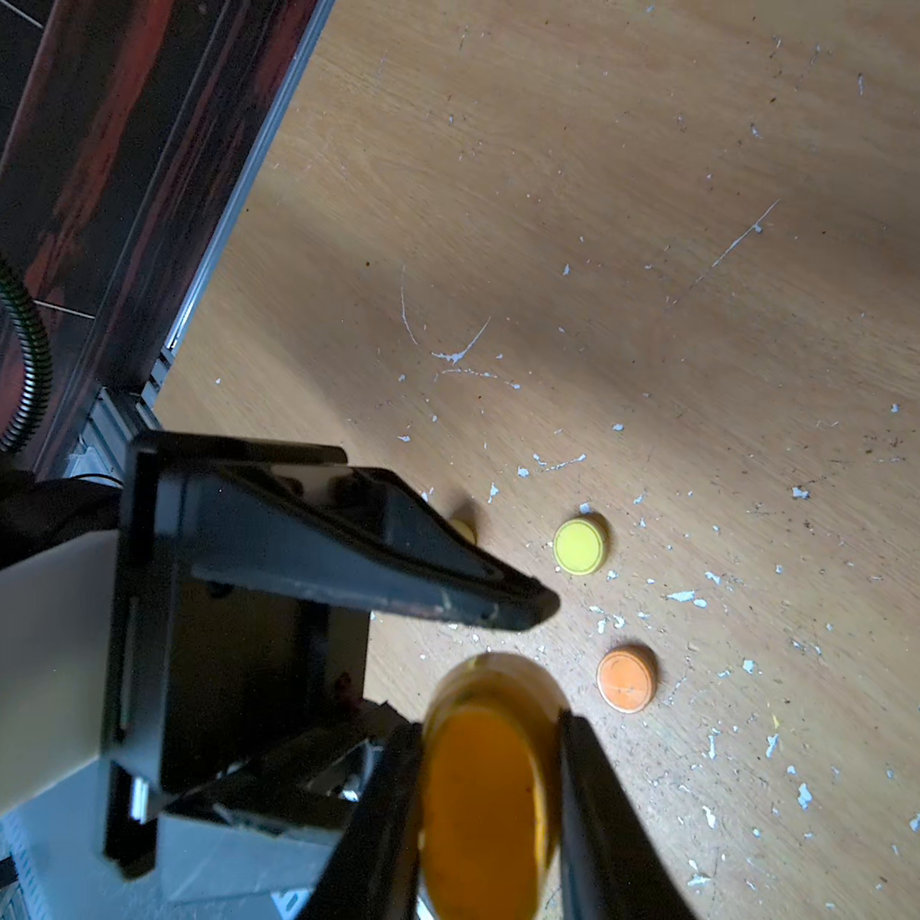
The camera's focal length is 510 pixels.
Does moving the orange lid located at column 626, row 680 a short way to the left in the image take it farther from the open paint jar?
a) yes b) no
Answer: b)
In the camera image, the orange lid located at column 626, row 680 is present on which side of the open paint jar: right or left?
a) left b) right
Answer: b)
